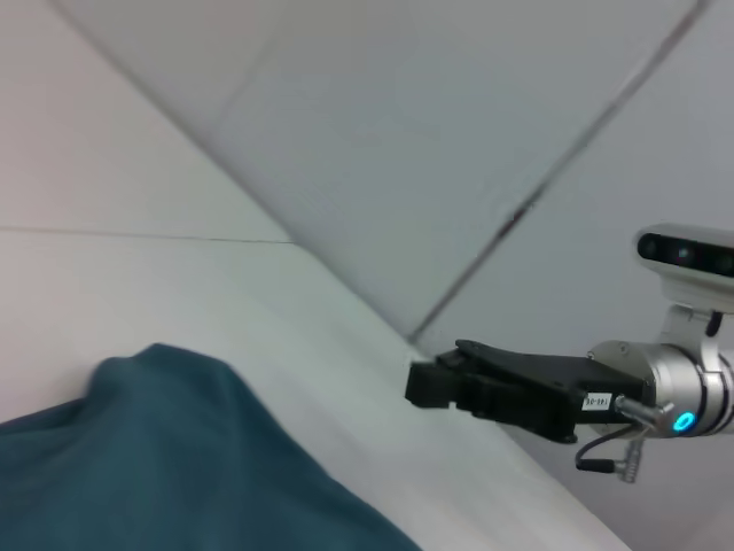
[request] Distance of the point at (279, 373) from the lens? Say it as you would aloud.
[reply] fifty-five centimetres
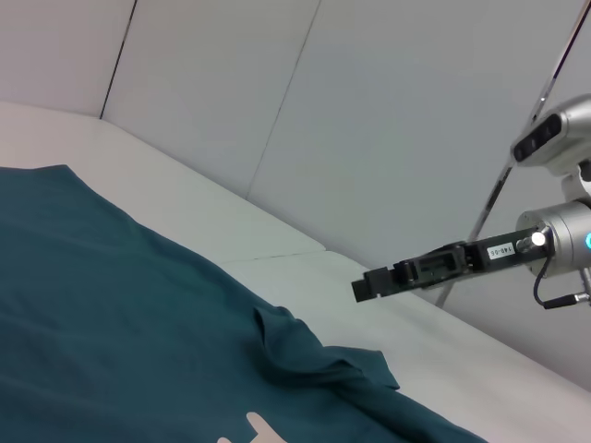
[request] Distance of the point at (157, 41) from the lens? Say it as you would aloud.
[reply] one hundred eight centimetres
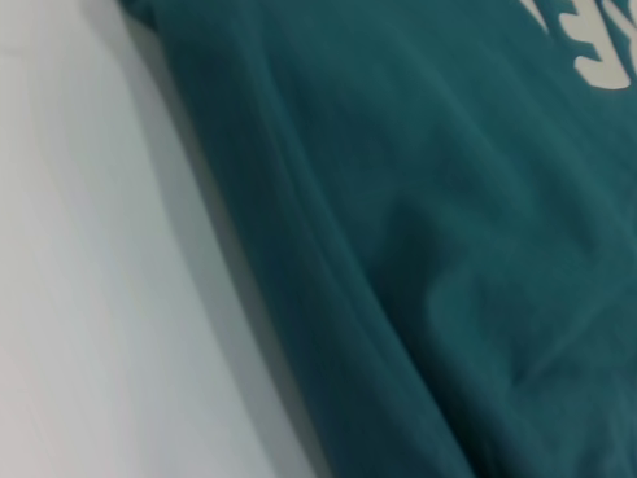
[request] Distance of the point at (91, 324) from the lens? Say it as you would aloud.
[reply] seventeen centimetres
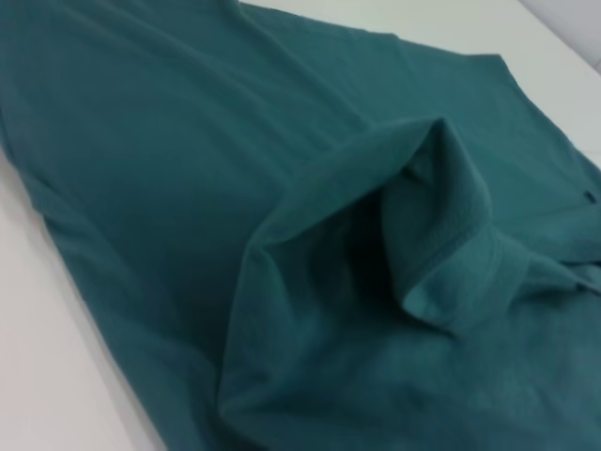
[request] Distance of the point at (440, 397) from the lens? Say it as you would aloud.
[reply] twenty-seven centimetres
